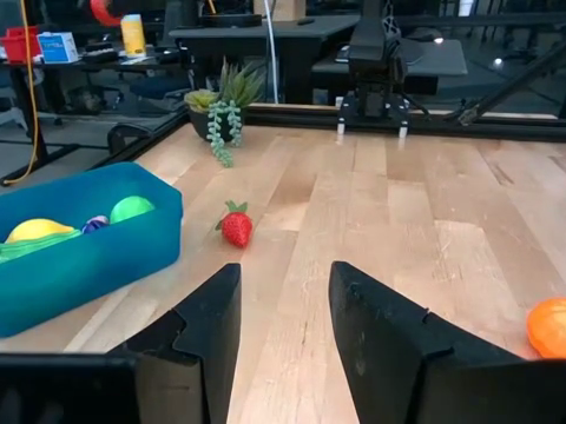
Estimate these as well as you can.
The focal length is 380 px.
To line up with the blue tupperware, should the gripper sidestep left or right? left
Locate the blue tupperware first; is the red strawberry seen at (x=236, y=225) on its left or right side in the image? right
Within the camera frame, is the red strawberry seen at (x=236, y=225) situated up or down from the blue tupperware? up
